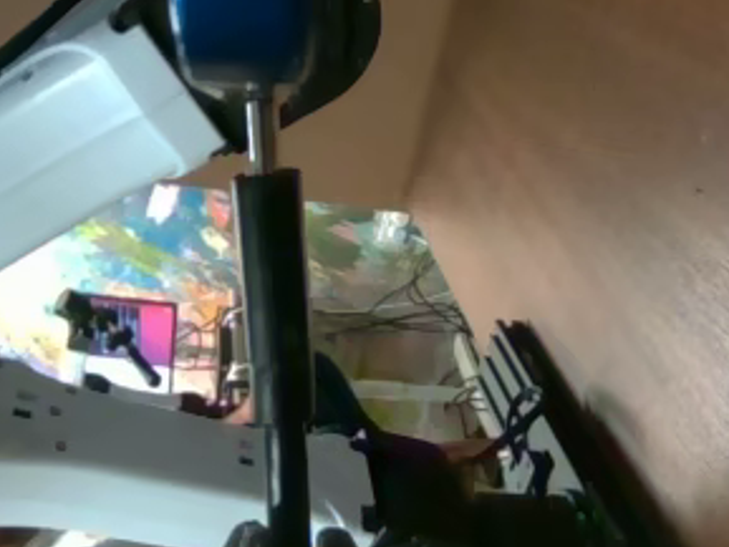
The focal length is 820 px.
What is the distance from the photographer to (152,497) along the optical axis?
1.200ft

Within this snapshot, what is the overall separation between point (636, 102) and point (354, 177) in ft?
1.654

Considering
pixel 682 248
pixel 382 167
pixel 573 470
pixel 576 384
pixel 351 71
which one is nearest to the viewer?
pixel 351 71

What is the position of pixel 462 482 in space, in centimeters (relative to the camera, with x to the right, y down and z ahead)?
(5.4, 11.7, 46.5)

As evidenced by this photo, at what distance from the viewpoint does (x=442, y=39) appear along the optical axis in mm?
907

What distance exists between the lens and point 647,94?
0.508 m

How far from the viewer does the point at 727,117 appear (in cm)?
43.4

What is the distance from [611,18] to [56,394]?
425 millimetres

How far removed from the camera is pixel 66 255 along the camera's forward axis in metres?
2.900

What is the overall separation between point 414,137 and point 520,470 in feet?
1.668

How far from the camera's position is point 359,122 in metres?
0.953

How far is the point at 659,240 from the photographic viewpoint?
0.480m

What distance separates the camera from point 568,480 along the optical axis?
19.77 inches

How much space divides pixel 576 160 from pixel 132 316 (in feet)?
8.093

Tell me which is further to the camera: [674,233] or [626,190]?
[626,190]

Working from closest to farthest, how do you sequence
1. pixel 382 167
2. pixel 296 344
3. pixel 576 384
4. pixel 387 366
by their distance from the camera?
1. pixel 296 344
2. pixel 576 384
3. pixel 382 167
4. pixel 387 366

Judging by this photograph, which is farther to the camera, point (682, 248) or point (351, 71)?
point (682, 248)

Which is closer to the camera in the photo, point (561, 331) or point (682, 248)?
point (682, 248)

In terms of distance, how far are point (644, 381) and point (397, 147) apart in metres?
0.545

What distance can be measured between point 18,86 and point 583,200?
40.8 centimetres

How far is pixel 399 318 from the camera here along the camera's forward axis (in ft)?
9.495

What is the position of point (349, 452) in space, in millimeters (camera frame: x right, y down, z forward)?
(-9, 92, 424)

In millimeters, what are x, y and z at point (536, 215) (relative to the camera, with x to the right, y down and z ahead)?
(130, -45, 640)
